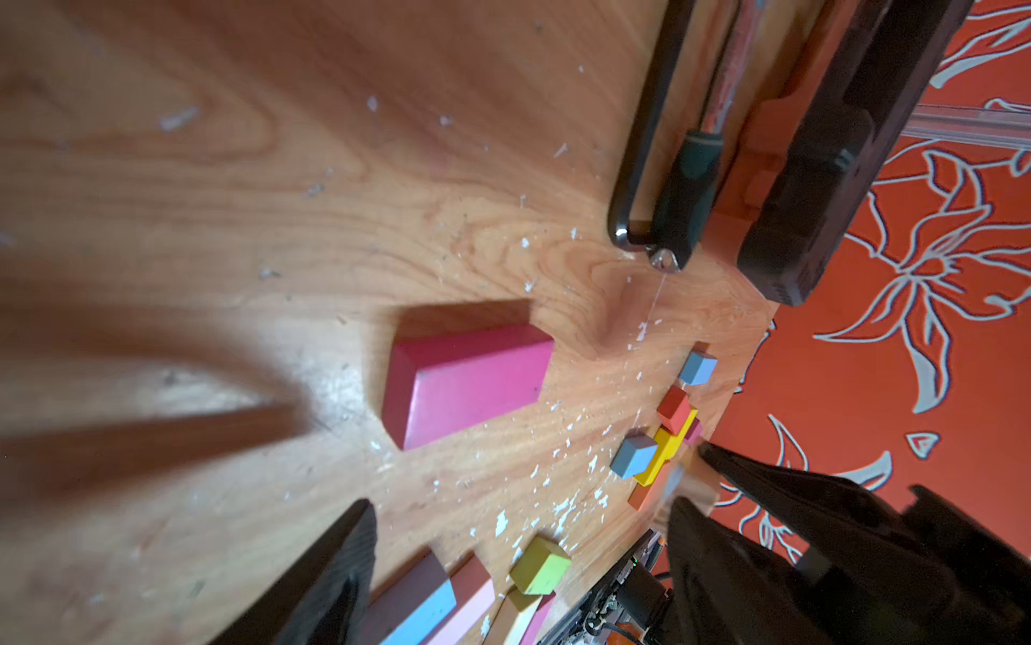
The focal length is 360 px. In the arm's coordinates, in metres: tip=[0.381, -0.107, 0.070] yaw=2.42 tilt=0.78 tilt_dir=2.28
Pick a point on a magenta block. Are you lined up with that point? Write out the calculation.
Magenta block: at (468, 385)
Where the gripper would land if lowered straight down: (447, 437)
Error right in the picture ≈ 0.009 m
Error up in the picture ≈ 0.015 m
Picture right, in the arm's axes = (cos(yaw), sin(yaw)) = (cos(2.42), sin(2.42)) = (-0.751, 0.661)
Picture up, in the arm's axes = (-sin(yaw), cos(yaw)) = (-0.661, -0.751)
Move = error right × picture right + error up × picture up = 0.009 × (-0.751, 0.661) + 0.015 × (-0.661, -0.751) = (-0.017, -0.005) m
New position = tip + move = (0.381, -0.107) + (-0.017, -0.005) = (0.364, -0.112) m
Distance to move = √((-0.017)² + (-0.005)²) = 0.018 m
Lined up (within 0.02 m)? 0.018 < 0.02, so yes
